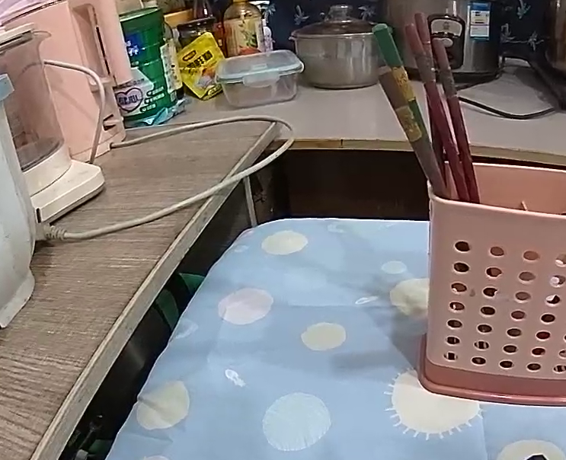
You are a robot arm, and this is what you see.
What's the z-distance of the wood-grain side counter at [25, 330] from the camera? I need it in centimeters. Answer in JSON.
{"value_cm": 32.5}
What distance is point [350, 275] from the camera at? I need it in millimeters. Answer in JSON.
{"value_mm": 426}
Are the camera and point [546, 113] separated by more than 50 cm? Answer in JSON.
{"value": true}
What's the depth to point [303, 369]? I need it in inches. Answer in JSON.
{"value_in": 13.2}
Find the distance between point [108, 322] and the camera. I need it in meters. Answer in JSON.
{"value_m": 0.317}
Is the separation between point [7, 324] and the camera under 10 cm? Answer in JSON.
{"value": false}
